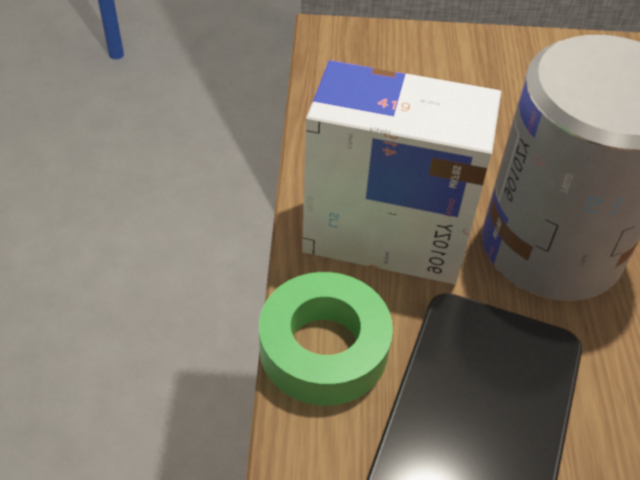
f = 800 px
The distance from the box @ (395, 169) to the can @ (570, 172) is 7.4 cm.
Measured from the camera, point (459, 57) is 52.5 cm away.
As the crow flies, point (437, 174) to point (343, 287) is 7.0 cm.
The distance between the lens and the can @ (570, 172) is 33.5 cm.
The box @ (395, 169) is at a depth of 35.4 cm.
From the look of it, point (590, 231) is 35.5 cm from the camera.
The z-distance from the camera to point (343, 287) is 37.7 cm.
Measured from the camera, the closer of point (437, 174) and point (374, 260) is point (437, 174).
